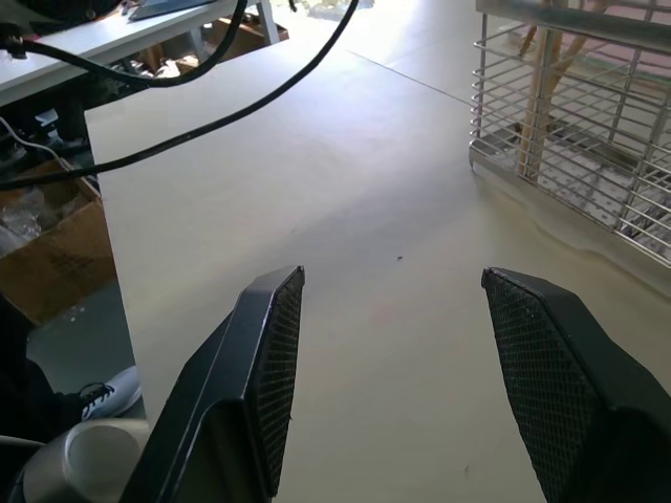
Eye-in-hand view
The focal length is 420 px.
* **point 323,169 to point 560,453 depth separation:** 34.6 cm
* **lens-to-point 607,371 distance:** 6.1 cm
* **3D distance between point 277,203 and point 607,371:** 34.0 cm
* **point 277,203 depth estimate:** 38.3 cm
* **depth reading for point 260,236:** 35.4 cm
* **camera depth of point 279,457:** 7.4 cm
